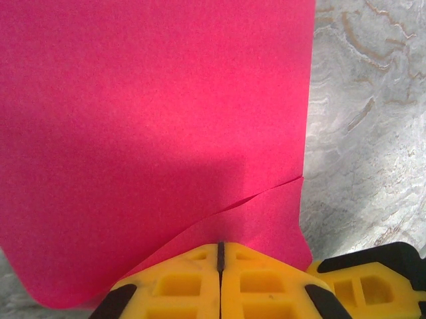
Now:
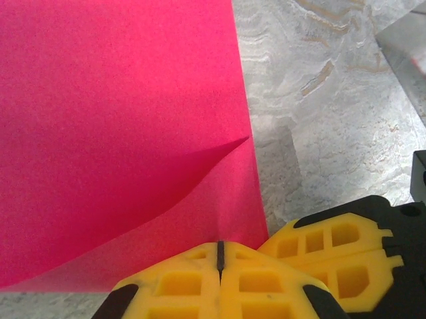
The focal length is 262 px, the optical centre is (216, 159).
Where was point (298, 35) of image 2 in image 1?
[352, 77]
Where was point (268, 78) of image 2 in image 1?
[325, 117]
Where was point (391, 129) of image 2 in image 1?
[409, 154]
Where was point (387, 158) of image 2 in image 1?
[402, 180]
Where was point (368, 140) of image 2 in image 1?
[390, 166]
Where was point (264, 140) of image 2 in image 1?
[314, 172]
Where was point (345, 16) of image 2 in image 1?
[389, 56]
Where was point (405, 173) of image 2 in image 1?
[414, 192]
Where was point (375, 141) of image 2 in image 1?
[395, 166]
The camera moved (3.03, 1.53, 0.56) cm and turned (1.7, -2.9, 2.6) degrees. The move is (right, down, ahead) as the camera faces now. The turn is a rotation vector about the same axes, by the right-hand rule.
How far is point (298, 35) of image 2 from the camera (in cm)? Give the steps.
Match in image 1: (352, 77)
Lens distortion: small
With the camera's turn undone = (352, 77) rotated by (-1.7, 2.9, -2.6) degrees = (364, 77)
Shift in x = 364 − 298 = 66 px
Pixels from centre = 364 − 216 = 148 px
Depth = (focal length × move right − pixels from centre × move ahead) / shift = (262 × 3.03 − 148 × 0.56) / 66 = (793.86 − 82.88) / 66 = 710.98 / 66 = 10.8 cm
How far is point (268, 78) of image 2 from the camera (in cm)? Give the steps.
Match in image 1: (325, 117)
Lens distortion: small
With the camera's turn undone = (325, 117) rotated by (-1.7, 2.9, -2.6) degrees = (338, 119)
Shift in x = 338 − 268 = 70 px
Pixels from centre = 338 − 216 = 122 px
Depth = (focal length × move right − pixels from centre × move ahead) / shift = (262 × 3.03 − 122 × 0.56) / 70 = (793.86 − 68.32) / 70 = 725.54 / 70 = 10.4 cm
